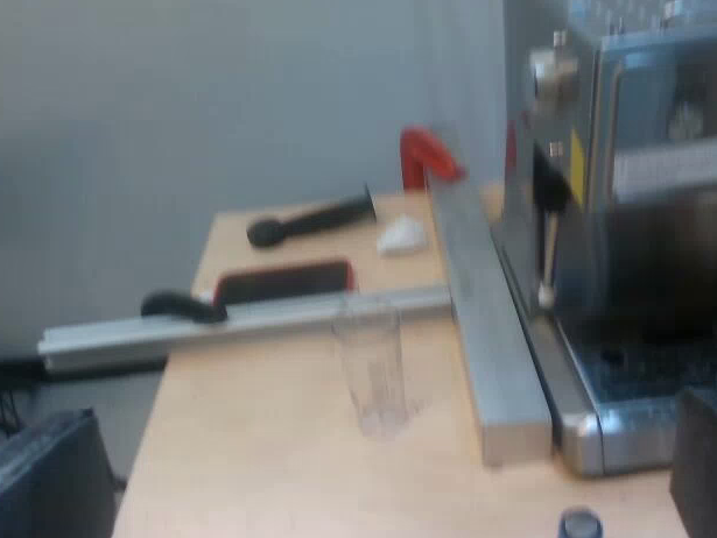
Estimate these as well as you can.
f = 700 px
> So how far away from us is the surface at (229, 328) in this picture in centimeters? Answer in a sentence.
I'd estimate 69.8cm.
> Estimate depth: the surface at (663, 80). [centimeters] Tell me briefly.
Approximately 36.9cm.
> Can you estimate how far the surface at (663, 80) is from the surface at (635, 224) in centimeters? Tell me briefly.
Straight line: 19.1cm.
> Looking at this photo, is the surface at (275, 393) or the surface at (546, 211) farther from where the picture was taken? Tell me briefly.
Looks like the surface at (275, 393).
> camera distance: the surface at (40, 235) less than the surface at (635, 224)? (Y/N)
N
